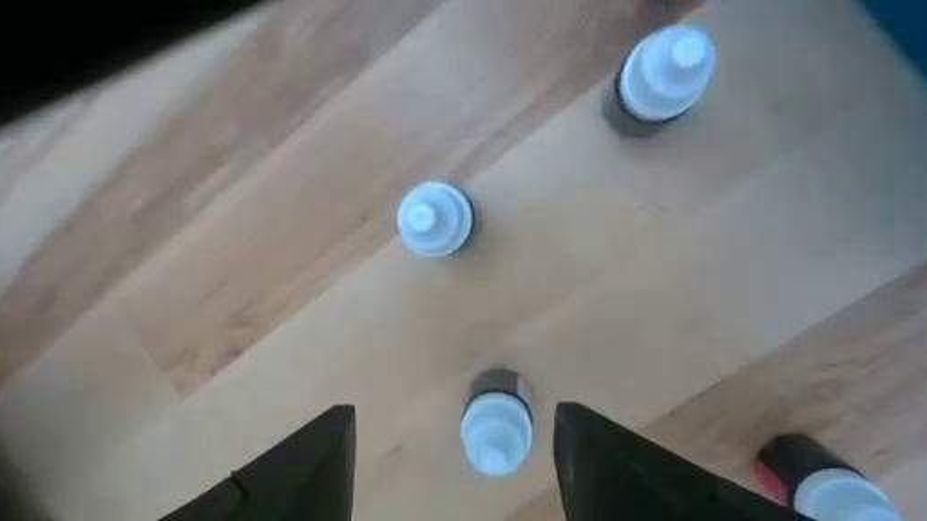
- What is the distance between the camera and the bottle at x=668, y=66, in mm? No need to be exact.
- About 126 millimeters
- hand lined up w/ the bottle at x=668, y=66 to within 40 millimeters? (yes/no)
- No
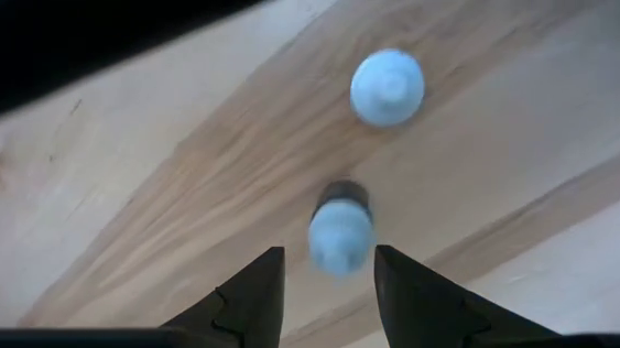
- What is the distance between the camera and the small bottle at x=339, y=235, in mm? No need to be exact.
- About 109 millimeters
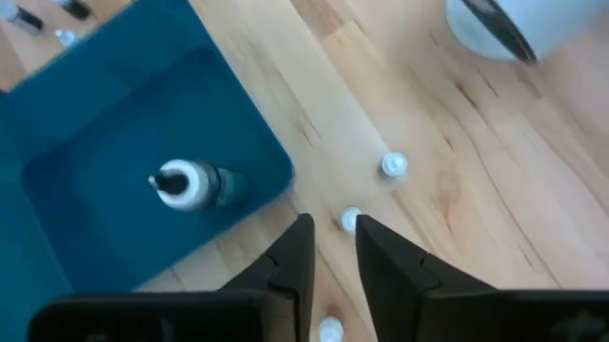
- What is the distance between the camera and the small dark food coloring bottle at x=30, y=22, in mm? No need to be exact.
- About 304 millimeters
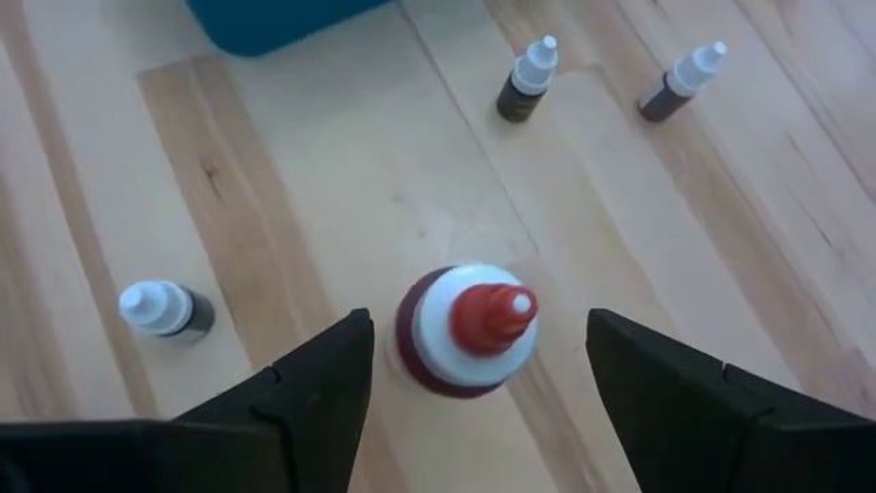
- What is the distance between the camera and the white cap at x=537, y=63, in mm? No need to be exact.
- About 189 millimeters
